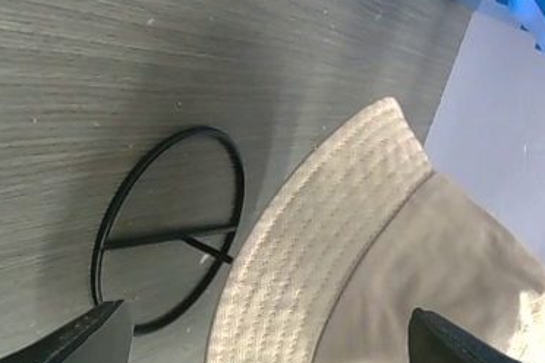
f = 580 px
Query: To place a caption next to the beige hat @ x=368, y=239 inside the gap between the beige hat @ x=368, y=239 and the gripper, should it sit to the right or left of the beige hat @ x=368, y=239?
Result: left
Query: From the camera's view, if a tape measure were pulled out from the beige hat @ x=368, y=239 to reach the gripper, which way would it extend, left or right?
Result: left
